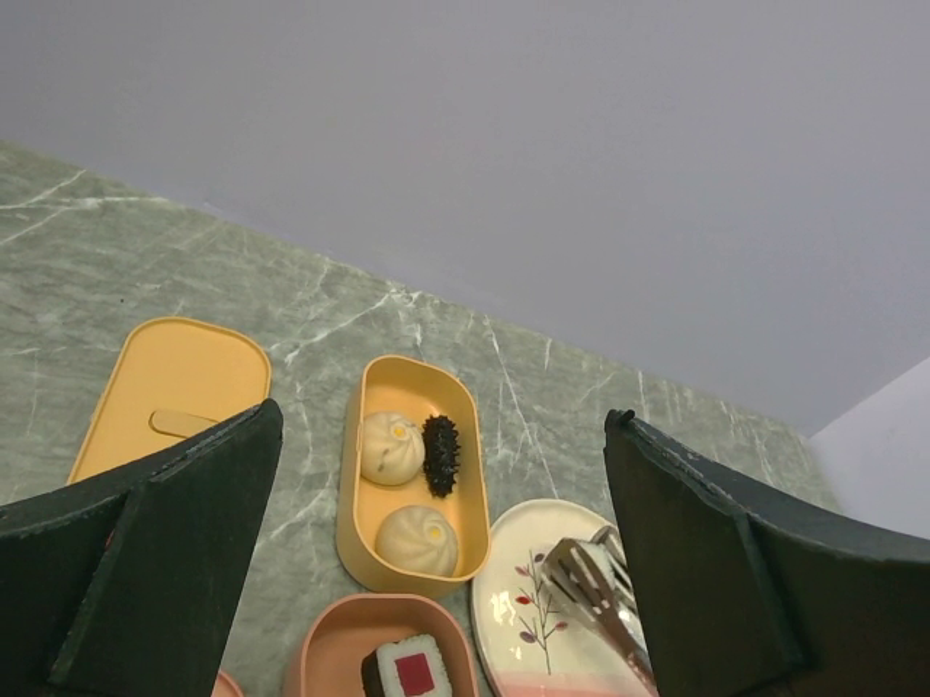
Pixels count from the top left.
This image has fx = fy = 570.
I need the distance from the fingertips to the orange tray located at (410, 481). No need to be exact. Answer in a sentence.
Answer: The fingertips are 309 millimetres from the orange tray located at (410, 481).
